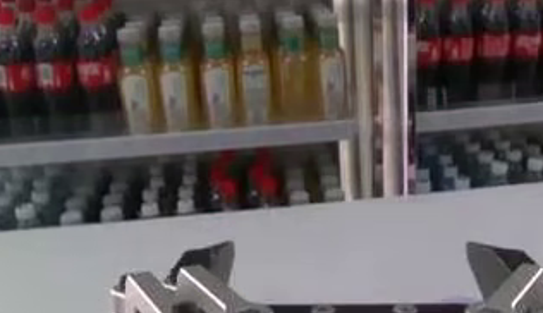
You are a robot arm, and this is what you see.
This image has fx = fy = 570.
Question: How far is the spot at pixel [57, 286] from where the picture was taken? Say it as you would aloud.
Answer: Forty-seven centimetres

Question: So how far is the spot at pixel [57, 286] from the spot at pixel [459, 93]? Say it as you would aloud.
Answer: Eighty-eight centimetres

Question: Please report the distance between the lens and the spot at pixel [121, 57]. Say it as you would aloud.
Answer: One hundred five centimetres

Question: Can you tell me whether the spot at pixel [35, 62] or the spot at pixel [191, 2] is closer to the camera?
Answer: The spot at pixel [35, 62]

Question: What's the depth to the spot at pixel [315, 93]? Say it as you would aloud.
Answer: One hundred nine centimetres

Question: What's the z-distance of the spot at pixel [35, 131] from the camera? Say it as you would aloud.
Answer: One hundred eight centimetres

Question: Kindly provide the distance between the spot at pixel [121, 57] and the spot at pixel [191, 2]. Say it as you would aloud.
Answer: Thirty centimetres

